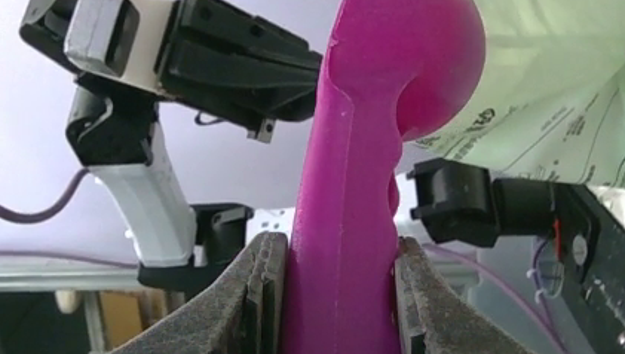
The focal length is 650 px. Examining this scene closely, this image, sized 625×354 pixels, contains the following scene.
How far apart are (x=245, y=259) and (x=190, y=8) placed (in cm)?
30.4

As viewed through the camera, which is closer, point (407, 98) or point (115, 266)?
point (407, 98)

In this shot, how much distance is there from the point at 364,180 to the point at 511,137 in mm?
198

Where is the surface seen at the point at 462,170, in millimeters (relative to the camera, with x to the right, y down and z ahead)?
(151, -7, 638)

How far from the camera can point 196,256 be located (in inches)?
28.35

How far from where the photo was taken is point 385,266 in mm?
122

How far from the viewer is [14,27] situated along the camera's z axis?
0.884 meters

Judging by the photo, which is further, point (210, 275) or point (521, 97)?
point (210, 275)

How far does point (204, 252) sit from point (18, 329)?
2817 millimetres

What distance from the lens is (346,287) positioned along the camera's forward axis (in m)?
0.118

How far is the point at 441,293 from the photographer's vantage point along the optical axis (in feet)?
0.334

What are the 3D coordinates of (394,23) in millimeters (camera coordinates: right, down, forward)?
(23, -43, 178)

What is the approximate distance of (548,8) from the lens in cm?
27.2

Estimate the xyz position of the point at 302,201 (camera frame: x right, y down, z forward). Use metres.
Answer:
(-0.002, 0.005, 0.138)

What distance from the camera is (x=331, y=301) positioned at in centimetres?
11.6

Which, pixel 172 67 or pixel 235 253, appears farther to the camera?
pixel 235 253

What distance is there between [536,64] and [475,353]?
0.233 m

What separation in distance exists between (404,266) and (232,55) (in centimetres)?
31.1

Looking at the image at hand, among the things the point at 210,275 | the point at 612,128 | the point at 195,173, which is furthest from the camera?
the point at 195,173

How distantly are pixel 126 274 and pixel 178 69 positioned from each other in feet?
2.151

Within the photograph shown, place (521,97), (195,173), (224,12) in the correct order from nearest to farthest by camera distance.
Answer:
(521,97) → (224,12) → (195,173)

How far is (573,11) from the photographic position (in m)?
0.274

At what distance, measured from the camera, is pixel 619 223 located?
53.0 centimetres
